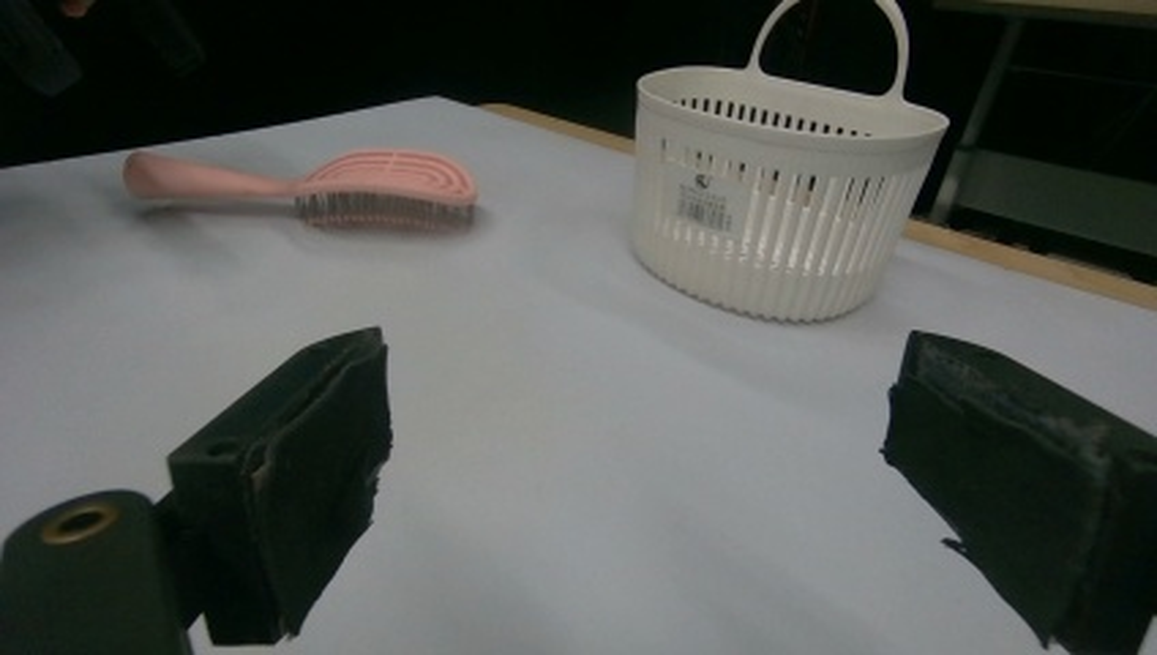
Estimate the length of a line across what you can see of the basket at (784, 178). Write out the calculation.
Real size ~ 14.4 cm
Opposite edges: (637, 161), (931, 161)
Size in pixels = 931 - 637 = 294 px
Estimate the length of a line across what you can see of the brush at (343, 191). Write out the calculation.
Real size ~ 22.6 cm
Opposite edges: (129, 191), (476, 191)
Size in pixels = 476 - 129 = 347 px
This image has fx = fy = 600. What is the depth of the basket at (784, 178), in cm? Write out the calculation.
Depth = focal length * real size / size in pixels = 600 * 14.4 / 294 = 29.4 cm
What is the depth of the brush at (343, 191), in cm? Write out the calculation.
Depth = focal length * real size / size in pixels = 600 * 22.6 / 347 = 39.1 cm
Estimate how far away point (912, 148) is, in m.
0.266
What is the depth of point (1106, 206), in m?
1.387
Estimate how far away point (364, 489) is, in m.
0.086
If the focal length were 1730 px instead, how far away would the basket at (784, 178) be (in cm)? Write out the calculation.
Depth = focal length * real size / size in pixels = 1730 * 14.4 / 294 = 84.7 cm
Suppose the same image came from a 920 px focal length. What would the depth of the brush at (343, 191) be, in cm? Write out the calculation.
Depth = focal length * real size / size in pixels = 920 * 22.6 / 347 = 59.9 cm
